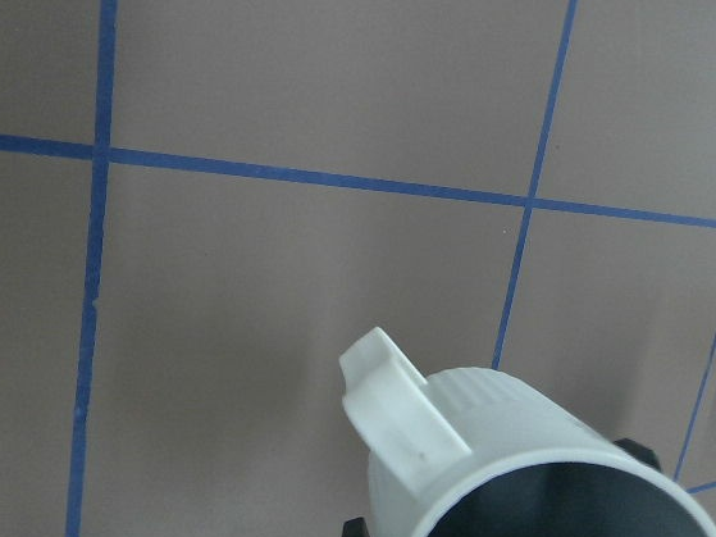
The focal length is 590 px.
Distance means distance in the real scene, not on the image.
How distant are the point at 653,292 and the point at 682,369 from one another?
149 millimetres

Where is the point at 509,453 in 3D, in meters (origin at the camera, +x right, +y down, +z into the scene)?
(0.047, 0.058, 0.187)

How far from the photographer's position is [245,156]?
1.440ft

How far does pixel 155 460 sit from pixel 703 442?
0.788 meters

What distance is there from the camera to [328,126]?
46.5cm

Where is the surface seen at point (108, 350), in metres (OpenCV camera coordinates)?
(-0.180, 0.059, 0.427)

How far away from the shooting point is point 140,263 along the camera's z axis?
422 millimetres

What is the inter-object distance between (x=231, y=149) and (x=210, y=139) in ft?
0.055

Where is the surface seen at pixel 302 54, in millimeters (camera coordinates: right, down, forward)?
(-41, -159, 440)

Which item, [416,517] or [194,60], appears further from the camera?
[194,60]

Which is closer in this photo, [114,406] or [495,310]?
[114,406]

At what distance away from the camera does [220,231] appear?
44.5 cm

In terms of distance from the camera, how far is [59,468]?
0.432 meters

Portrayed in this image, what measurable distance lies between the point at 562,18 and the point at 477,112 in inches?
4.96

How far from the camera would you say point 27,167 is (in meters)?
0.373

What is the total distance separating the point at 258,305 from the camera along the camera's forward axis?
18.73 inches

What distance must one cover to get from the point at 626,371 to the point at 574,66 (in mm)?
384

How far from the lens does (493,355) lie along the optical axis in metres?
0.621

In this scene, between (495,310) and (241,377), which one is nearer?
(241,377)

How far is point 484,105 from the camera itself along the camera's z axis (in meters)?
0.532

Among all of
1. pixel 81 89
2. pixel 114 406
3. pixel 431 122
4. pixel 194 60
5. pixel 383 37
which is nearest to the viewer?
pixel 81 89

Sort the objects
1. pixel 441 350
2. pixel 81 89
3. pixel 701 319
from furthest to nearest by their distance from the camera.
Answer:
pixel 701 319 → pixel 441 350 → pixel 81 89

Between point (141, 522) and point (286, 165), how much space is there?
0.306m
